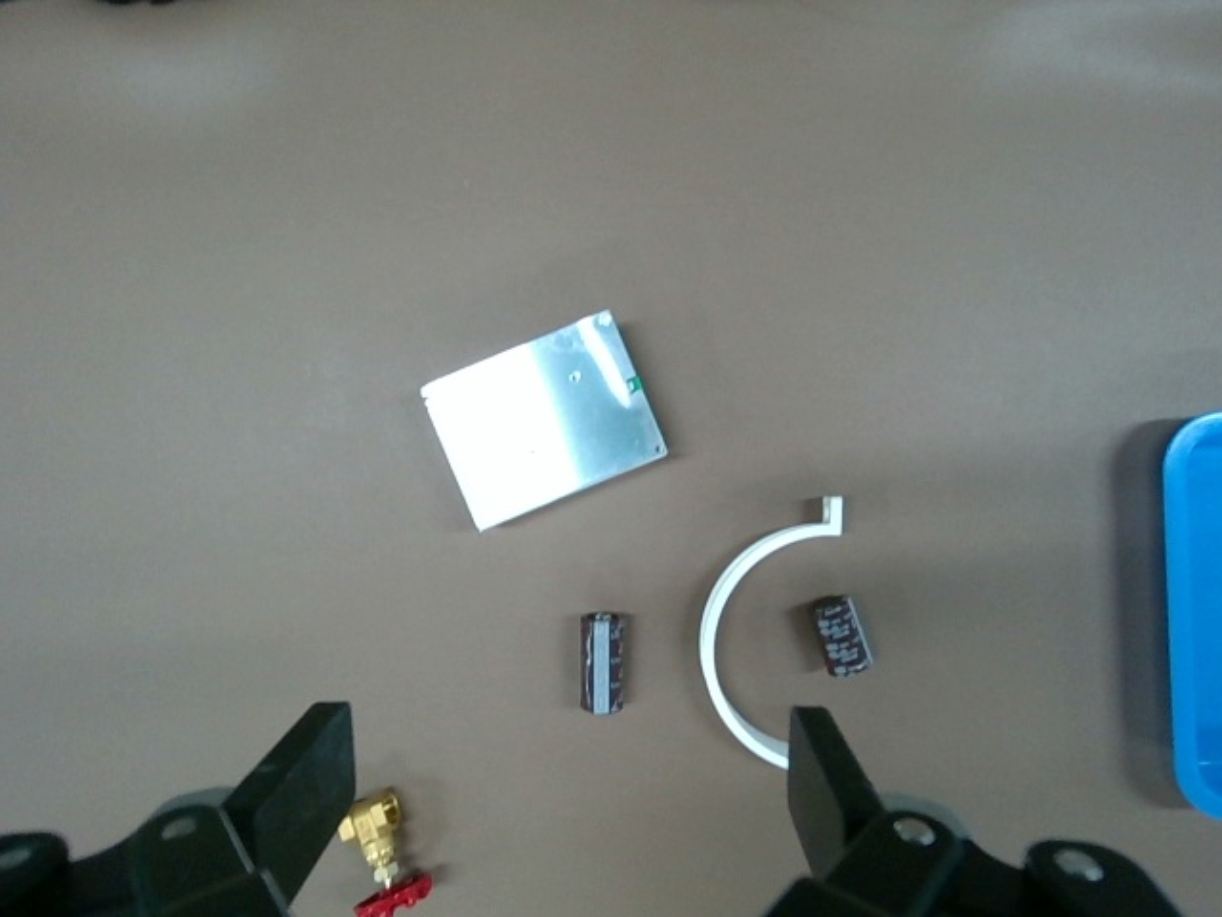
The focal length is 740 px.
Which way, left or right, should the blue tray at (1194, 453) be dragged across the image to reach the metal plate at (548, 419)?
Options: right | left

left

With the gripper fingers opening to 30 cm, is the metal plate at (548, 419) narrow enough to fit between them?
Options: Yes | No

Yes

